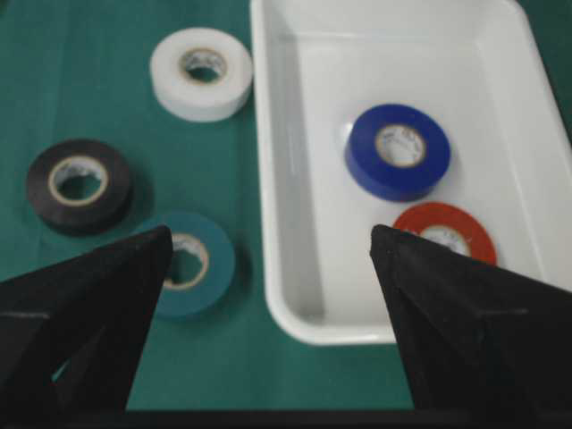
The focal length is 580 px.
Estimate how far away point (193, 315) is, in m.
0.35
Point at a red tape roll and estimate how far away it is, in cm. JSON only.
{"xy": [443, 232], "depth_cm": 39.1}
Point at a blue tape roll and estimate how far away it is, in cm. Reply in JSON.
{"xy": [398, 150], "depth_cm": 42.8}
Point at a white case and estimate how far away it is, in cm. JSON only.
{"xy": [305, 160], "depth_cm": 42.6}
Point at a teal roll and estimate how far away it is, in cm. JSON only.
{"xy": [187, 264], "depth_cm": 37.9}
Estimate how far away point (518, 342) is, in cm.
8.1
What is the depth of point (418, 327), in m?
0.13
